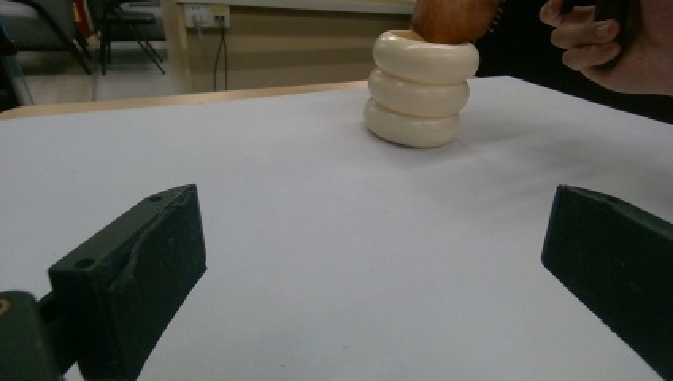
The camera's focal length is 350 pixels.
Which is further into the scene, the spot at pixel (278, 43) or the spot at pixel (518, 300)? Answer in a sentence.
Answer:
It would be the spot at pixel (278, 43).
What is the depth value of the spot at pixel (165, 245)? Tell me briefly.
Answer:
Around 74mm.
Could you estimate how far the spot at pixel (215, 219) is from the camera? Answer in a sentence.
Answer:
It's about 228mm away.
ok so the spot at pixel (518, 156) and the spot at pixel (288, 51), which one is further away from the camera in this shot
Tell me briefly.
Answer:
Looks like the spot at pixel (288, 51).
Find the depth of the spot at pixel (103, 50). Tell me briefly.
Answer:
Maybe 2962mm.
